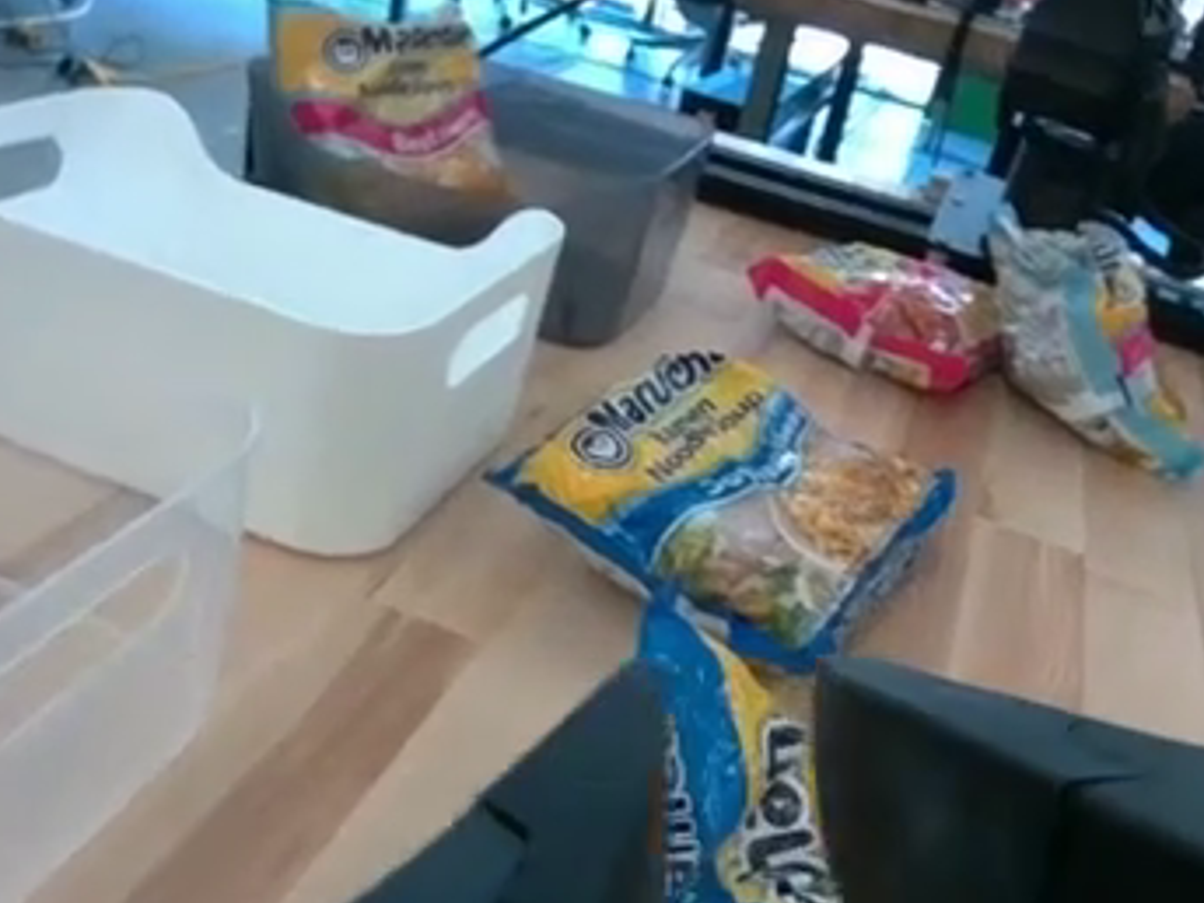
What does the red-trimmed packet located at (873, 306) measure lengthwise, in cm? 12.6 centimetres
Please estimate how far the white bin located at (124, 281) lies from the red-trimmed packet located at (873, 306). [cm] 35.2 centimetres
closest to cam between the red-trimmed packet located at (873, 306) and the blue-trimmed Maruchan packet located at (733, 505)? the blue-trimmed Maruchan packet
